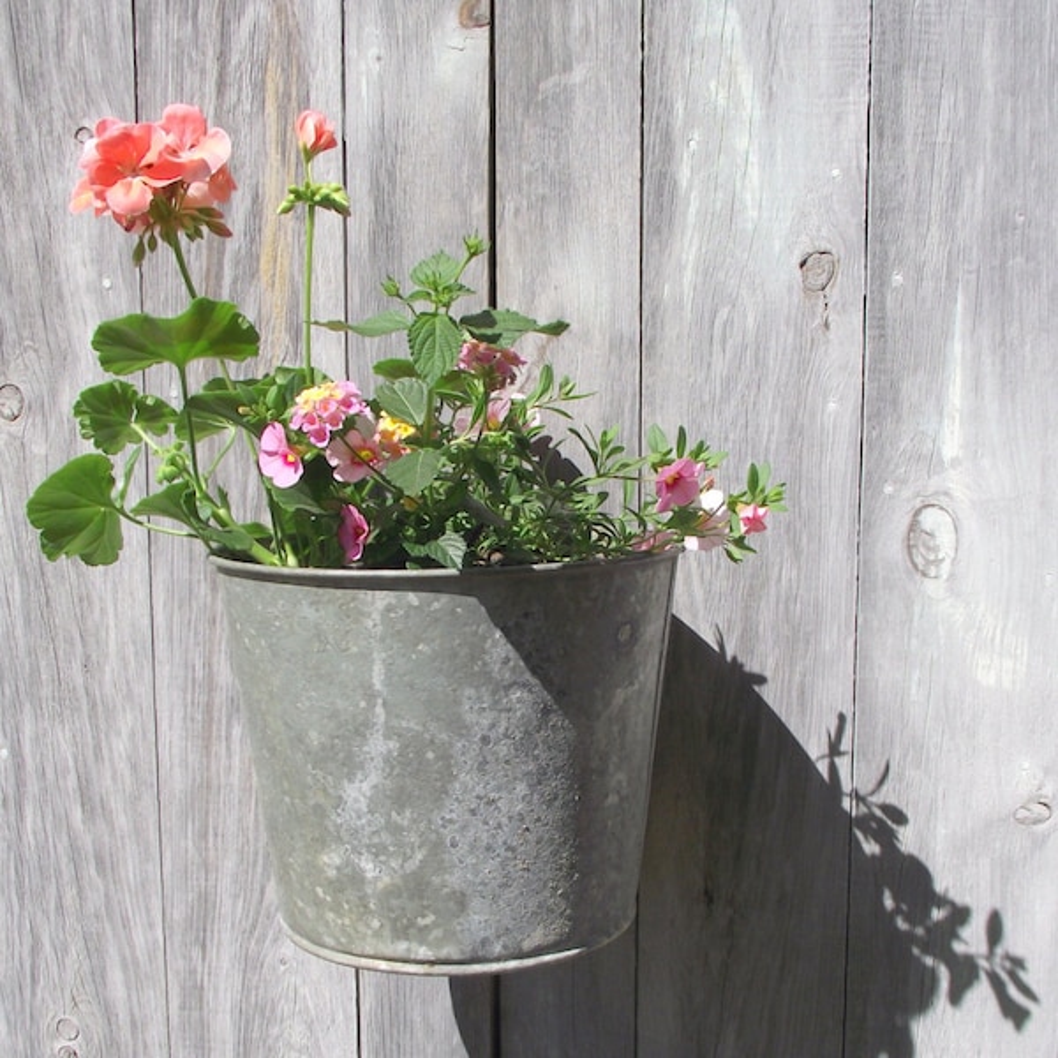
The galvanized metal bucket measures ten inches across.
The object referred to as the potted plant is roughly twenty-two inches long.
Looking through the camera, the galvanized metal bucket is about forty-five inches away.
